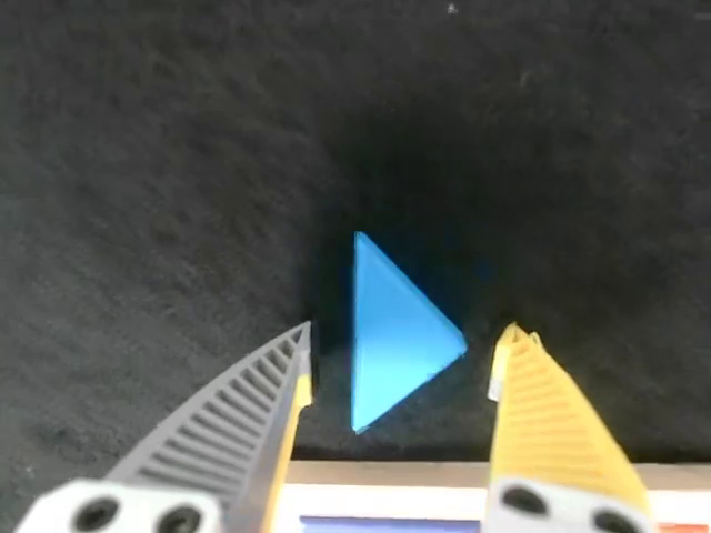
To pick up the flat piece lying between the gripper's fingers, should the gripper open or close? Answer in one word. Close
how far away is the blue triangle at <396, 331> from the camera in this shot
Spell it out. eleven centimetres
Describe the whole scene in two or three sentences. The view looks down on a dark, slightly mottled surface with a blue triangle on it. Two ribbed gripper fingers, one grey and one yellow, reach in from the bottom on either side of the triangle. Along the bottom edge there is a tan strip with a white area below it, where bits of blue and orange-red can be seen.
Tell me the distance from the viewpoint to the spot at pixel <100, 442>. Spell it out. thirteen centimetres
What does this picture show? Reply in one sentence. A blue triangular piece lies on a dark surface between the two fingers of a gripper.
